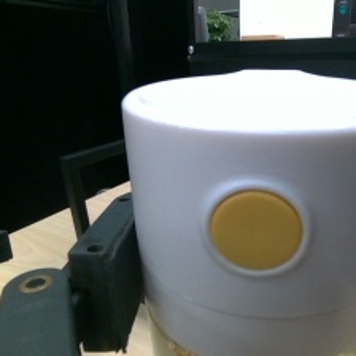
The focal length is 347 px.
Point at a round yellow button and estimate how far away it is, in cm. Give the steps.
Location: (256, 229)
Edge pixels: (209, 229), (302, 229)
Size in the image = 302 - 209 = 93 px
Actual size ≈ 1.4 cm
Depth = focal length * actual size / size in the image = 347 * 1.4 / 93 = 5.2 cm
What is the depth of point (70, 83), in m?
1.38
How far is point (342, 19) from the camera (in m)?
1.72
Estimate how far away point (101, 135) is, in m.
1.56
